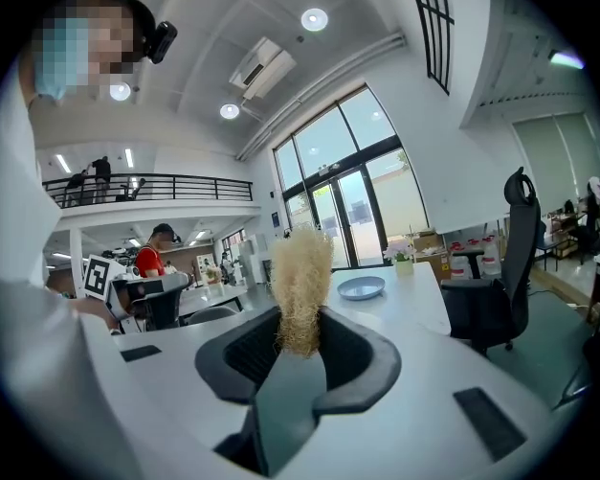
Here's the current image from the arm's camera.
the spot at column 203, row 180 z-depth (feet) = 12.4
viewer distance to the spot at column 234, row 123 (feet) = 12.9
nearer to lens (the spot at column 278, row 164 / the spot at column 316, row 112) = spot at column 316, row 112
